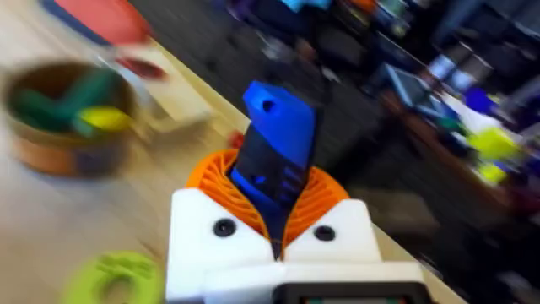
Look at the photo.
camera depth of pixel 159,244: 39 centimetres
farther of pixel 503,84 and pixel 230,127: Pixel 503,84
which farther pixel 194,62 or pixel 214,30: Pixel 214,30
